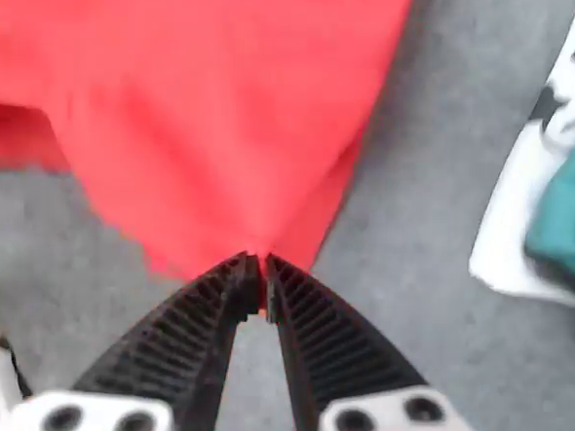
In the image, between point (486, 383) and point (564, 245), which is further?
point (486, 383)

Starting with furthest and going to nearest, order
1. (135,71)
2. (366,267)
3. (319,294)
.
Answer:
(366,267), (135,71), (319,294)

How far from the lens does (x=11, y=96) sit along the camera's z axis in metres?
0.236

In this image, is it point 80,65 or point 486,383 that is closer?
point 80,65

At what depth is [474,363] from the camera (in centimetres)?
27.0

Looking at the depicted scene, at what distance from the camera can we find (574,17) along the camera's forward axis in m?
0.213

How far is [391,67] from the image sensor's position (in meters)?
0.228

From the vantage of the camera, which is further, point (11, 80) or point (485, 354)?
point (485, 354)

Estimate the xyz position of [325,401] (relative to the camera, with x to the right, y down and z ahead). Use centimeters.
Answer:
(0.7, 3.4, 8.2)

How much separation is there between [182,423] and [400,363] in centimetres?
4.3

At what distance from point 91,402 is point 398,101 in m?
0.203

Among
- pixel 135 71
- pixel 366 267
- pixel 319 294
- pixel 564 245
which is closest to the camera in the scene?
pixel 319 294

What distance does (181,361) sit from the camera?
9.0 centimetres

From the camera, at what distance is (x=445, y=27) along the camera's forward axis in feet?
0.729

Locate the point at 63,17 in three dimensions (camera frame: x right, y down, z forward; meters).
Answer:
(-0.116, -0.103, 0.227)

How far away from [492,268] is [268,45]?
160mm

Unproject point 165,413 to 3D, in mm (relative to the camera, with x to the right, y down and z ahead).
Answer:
(-20, 33, 74)

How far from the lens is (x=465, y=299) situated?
0.259 m

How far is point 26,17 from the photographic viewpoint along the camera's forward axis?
0.749 feet

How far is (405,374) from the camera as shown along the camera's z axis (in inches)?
3.45

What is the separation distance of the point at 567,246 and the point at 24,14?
0.942 ft

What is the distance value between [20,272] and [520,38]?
1.008 feet

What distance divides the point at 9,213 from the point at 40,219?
0.019 meters
